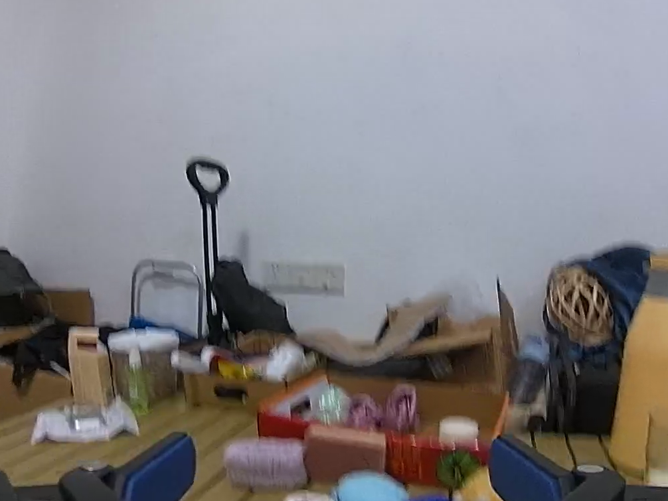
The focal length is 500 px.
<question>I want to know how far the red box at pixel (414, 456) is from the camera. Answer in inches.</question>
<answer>It's 23 inches away.</answer>
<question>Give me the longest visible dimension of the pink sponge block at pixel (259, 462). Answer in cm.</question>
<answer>10 centimeters, roughly.</answer>
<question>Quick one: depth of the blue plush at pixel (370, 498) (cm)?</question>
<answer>Roughly 51 centimeters from the viewpoint.</answer>
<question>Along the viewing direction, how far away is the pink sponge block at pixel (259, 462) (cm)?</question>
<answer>Looks like 56 centimeters.</answer>
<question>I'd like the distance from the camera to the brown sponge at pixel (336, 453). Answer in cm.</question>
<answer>The camera is 58 centimeters from the brown sponge at pixel (336, 453).</answer>
